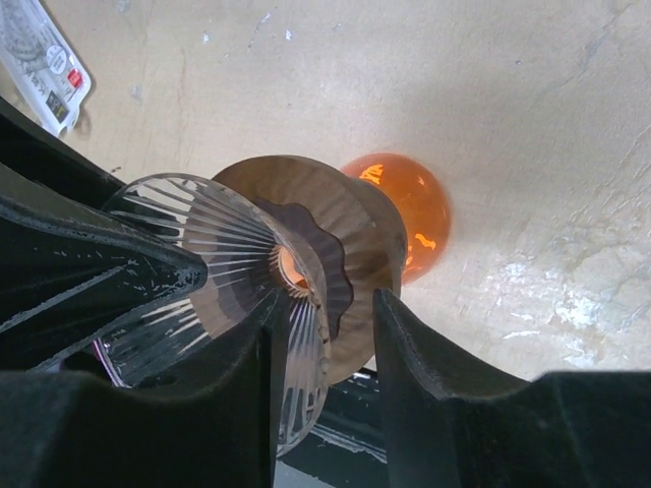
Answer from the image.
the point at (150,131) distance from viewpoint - 37.9 centimeters
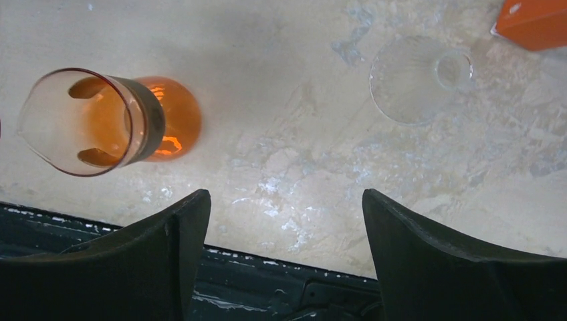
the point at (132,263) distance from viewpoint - 7.6 centimeters
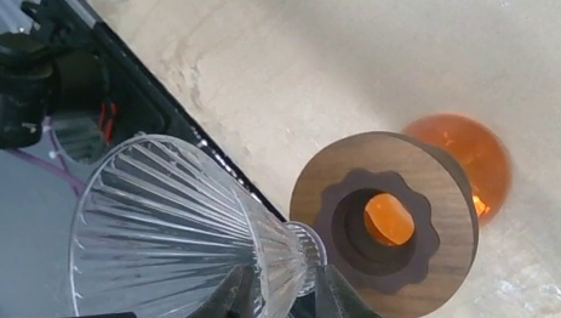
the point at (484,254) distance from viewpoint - 37.9 centimeters
